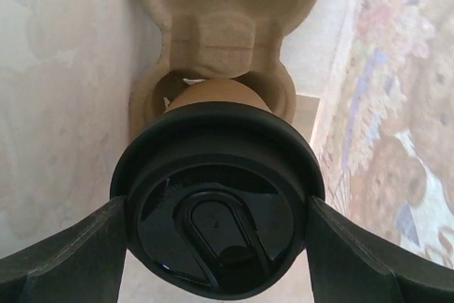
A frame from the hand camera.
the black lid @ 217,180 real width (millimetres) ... 75
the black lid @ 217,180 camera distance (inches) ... 5
